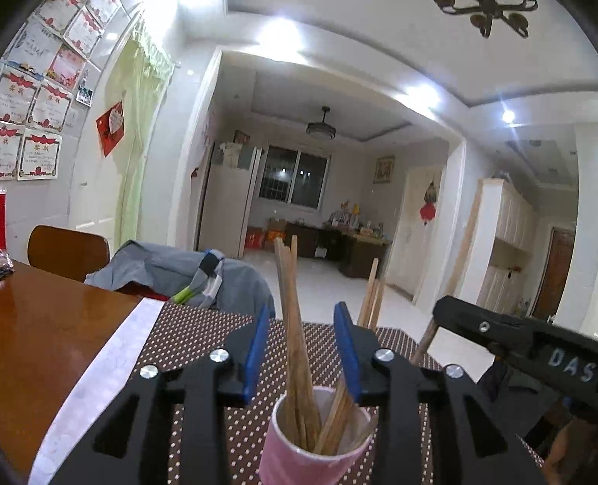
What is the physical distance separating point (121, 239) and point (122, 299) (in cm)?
169.7

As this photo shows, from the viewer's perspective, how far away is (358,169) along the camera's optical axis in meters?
4.97

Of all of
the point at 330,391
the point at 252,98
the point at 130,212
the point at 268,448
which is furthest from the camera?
the point at 252,98

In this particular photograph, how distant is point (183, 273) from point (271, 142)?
445.4cm

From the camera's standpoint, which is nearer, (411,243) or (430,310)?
(430,310)

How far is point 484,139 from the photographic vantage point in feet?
7.60

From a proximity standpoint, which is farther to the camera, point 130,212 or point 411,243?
point 411,243

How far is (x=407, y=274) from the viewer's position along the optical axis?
3.57 m

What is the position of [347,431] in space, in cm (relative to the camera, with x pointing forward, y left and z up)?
(14.4, -3.9, -15.2)

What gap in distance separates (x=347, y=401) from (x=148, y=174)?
2.21m

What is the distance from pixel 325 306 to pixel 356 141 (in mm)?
3594

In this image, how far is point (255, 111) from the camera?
155.26 inches

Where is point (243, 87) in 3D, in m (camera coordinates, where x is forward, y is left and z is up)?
(2.806, 0.782, 2.229)

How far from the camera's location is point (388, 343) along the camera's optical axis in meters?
0.48

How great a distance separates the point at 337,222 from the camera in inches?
190.99

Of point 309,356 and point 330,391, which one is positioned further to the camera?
point 309,356

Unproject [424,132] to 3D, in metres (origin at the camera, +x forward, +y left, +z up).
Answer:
(3.087, -1.976, 1.746)

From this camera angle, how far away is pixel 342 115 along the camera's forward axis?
357.8 cm

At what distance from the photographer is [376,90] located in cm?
207.0

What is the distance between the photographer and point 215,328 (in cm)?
41.4

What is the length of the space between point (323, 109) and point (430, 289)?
3.20m

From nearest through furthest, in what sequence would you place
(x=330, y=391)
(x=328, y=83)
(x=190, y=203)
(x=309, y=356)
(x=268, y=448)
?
(x=268, y=448), (x=330, y=391), (x=309, y=356), (x=328, y=83), (x=190, y=203)

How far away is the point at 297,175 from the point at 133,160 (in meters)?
3.57
